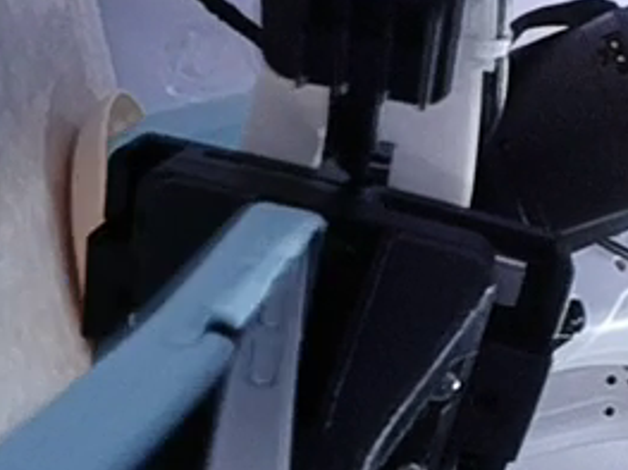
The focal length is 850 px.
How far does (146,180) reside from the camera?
6.84 inches

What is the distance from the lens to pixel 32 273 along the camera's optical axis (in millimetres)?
372

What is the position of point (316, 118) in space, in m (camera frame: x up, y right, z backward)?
(0.024, 0.001, -0.174)

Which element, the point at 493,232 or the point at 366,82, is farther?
the point at 493,232

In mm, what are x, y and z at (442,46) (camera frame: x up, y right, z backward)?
(31, 22, -138)

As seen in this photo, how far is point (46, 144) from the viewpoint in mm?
424

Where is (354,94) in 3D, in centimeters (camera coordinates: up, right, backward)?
(2.7, 0.8, -16.1)

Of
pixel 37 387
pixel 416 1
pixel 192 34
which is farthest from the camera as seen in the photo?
pixel 192 34

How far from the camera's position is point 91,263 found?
179 mm

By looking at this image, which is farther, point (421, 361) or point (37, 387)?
point (37, 387)

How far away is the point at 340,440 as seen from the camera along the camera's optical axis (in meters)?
0.13

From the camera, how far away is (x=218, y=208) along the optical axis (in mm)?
166

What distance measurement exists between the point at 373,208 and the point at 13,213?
243 mm

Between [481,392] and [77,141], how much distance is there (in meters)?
0.33

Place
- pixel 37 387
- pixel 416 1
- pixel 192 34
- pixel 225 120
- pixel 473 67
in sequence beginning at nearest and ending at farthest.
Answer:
1. pixel 416 1
2. pixel 473 67
3. pixel 37 387
4. pixel 225 120
5. pixel 192 34

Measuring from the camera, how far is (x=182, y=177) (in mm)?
170

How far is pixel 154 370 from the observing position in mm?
87

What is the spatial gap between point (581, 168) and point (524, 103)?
0.082 feet

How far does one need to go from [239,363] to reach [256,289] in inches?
0.50

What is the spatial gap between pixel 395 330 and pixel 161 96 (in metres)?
0.57

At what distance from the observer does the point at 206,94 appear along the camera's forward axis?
684 mm

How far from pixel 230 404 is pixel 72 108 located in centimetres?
42.2
